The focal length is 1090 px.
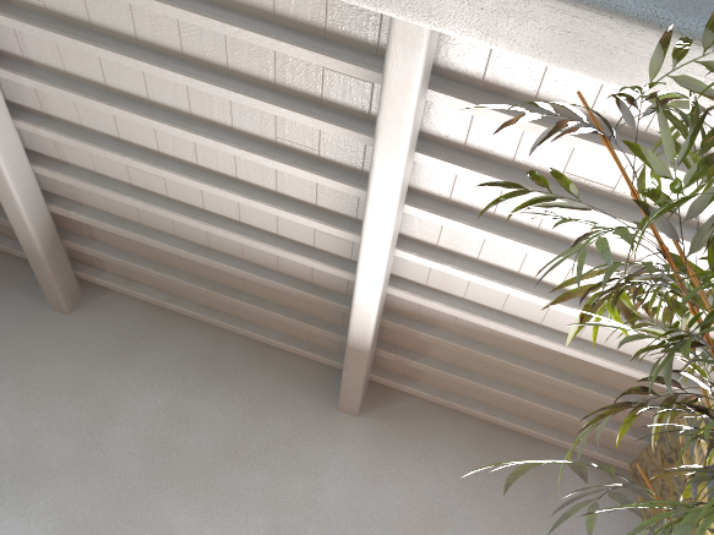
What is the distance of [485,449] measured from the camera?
6.85m

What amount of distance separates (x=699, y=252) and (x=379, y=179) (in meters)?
1.32

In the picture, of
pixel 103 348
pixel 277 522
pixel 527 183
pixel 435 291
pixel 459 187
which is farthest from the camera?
pixel 103 348

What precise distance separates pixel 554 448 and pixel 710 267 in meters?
4.62

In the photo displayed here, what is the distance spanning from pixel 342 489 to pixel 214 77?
10.1ft

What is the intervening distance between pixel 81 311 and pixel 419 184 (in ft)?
10.5

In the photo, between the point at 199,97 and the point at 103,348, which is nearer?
the point at 199,97

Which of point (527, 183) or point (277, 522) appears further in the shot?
point (277, 522)

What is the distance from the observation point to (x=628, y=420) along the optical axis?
237 cm

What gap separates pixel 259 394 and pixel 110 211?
1.58 m

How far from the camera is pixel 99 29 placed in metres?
4.59

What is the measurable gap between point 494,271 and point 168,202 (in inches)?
69.8

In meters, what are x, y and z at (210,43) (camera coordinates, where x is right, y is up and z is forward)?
(-0.59, 0.90, 4.41)

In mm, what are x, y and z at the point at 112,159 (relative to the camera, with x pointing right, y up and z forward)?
(-1252, 549, 5577)

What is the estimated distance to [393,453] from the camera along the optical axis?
6801 millimetres

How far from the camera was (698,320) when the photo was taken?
2283 mm

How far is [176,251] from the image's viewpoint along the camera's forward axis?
6.12m

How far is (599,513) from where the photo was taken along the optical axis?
6.71 m

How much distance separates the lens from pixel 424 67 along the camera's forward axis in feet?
12.1

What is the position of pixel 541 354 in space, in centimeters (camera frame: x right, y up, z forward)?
(99, -47, 582)

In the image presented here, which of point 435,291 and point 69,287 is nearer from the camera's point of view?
point 435,291

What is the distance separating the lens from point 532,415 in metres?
6.60

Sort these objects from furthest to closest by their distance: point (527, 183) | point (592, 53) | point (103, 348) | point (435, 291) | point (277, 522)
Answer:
point (103, 348) > point (277, 522) > point (435, 291) > point (527, 183) > point (592, 53)
